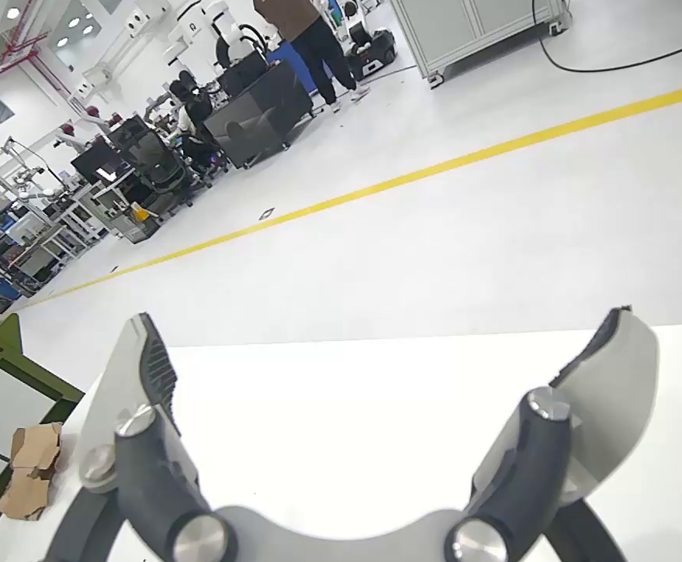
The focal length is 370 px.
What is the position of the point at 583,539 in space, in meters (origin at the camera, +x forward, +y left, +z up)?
(0.070, -0.050, -0.054)

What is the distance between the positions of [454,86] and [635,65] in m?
1.226

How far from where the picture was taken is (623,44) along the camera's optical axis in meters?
1.749

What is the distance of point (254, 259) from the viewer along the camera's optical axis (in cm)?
230.0

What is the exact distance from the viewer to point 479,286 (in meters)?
1.194

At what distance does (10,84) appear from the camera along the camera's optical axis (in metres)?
4.739

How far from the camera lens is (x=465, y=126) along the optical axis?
205.2cm

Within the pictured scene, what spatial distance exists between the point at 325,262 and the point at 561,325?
3.751 feet

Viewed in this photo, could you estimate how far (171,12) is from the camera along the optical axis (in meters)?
4.448

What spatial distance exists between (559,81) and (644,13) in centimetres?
70.3

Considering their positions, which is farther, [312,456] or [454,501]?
[312,456]

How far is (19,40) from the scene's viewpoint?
4972 mm

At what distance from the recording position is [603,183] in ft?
3.914

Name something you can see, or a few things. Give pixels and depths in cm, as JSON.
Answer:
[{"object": "green white cabinet", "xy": [12, 394], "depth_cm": 106.6}, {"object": "carton", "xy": [30, 472], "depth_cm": 56.2}]

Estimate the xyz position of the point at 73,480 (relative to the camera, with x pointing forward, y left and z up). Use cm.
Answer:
(53.0, 39.5, -29.1)

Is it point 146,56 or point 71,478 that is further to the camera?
point 146,56

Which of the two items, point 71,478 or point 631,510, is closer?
point 631,510

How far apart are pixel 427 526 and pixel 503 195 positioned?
5.166 feet
